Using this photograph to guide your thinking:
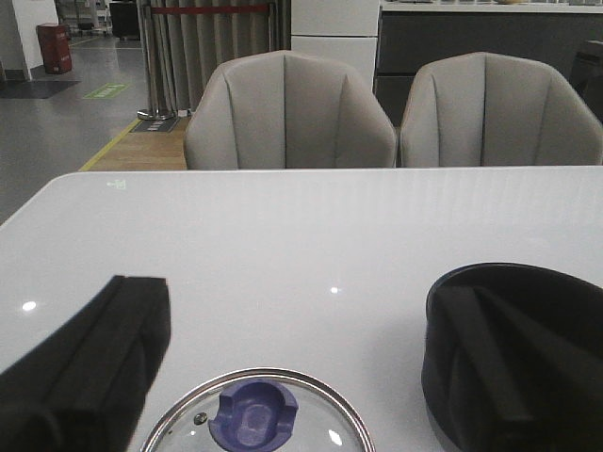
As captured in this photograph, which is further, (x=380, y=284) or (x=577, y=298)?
(x=380, y=284)

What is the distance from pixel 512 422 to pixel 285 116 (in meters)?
1.129

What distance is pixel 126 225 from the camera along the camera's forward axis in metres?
0.671

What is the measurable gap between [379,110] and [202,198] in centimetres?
53.4

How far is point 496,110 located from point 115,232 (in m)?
0.964

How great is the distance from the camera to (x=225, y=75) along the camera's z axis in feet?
3.632

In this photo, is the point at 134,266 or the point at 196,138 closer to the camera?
the point at 134,266

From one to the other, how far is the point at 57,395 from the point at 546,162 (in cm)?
126.5

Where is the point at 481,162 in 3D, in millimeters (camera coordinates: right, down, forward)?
(470, -112, 1217)

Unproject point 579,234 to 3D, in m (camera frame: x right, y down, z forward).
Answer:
(0.398, 0.043, 0.668)

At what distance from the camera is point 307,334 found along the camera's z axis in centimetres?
46.5

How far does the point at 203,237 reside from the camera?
0.644 metres

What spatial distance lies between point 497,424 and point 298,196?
70.3 centimetres

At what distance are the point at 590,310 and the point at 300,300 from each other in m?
0.275

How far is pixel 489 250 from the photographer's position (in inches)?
24.69

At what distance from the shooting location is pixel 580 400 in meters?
0.069

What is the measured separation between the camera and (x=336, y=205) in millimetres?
743

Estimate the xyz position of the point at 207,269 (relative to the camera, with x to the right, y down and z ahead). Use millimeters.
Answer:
(-117, 80, 572)

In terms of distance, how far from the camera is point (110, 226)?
0.666m

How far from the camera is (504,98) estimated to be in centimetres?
117.3

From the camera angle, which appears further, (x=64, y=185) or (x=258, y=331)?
(x=64, y=185)

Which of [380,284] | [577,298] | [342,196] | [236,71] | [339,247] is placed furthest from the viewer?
[236,71]

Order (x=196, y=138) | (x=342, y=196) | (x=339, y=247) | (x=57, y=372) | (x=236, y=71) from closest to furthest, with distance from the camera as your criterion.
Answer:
(x=57, y=372)
(x=339, y=247)
(x=342, y=196)
(x=196, y=138)
(x=236, y=71)
